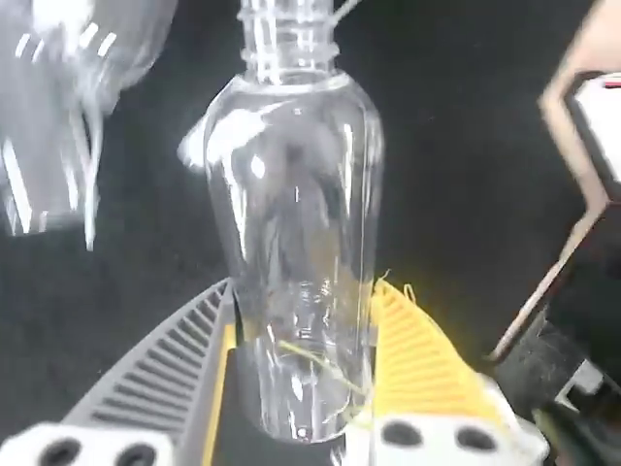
The estimated distance from the surface at (608, 20) to the surface at (418, 289) is 0.152 m.
The surface at (456, 328) appears at a camera distance of 0.241 m.
The surface at (537, 122) sits 0.216 m from the camera.
In camera coordinates, the surface at (418, 289) has a depth of 0.240 m.
The range from the camera to the surface at (586, 269) is 0.217 m.
The surface at (497, 114) has a depth from the camera of 0.218 m.
From the viewpoint of this photo, the surface at (580, 306) is 0.222 m away.
